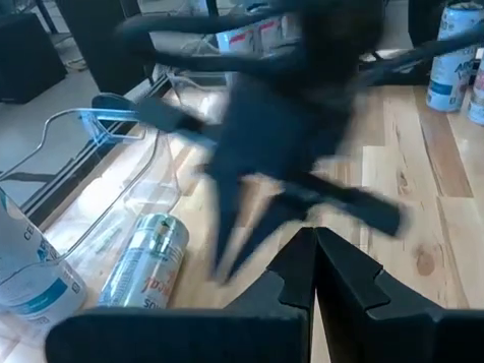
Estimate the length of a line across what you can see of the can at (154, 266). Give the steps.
Real size: about 5.4 cm
Edge pixels: (122, 255), (177, 275)
Apparent size = sqrt((177 - 122)^2 + (275 - 255)^2) = 59 px
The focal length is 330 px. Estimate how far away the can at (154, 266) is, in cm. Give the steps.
Distance = focal length * real size / apparent size = 330 * 5.4 / 59 = 30.2 cm
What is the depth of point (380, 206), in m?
0.195
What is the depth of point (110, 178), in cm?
48.8
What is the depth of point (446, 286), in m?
0.312
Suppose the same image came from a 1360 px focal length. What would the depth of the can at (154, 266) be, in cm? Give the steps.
Distance = focal length * real size / apparent size = 1360 * 5.4 / 59 = 124.5 cm
